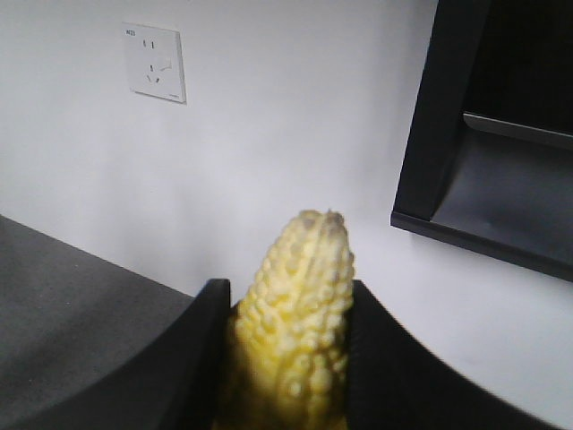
How far is pixel column 410, row 337 from where the picture was taken? Round it. Reply in plain English. The z-distance from the camera to pixel column 410, row 337 is 3 inches.
Am I right that pixel column 380, row 233 is closer to the camera than pixel column 145, row 133, or not? Yes
From pixel column 111, row 171, how far is pixel column 59, row 137? Round it. Reply in plain English. In the real scene, pixel column 111, row 171 and pixel column 59, row 137 are separated by 4 inches, point to point.
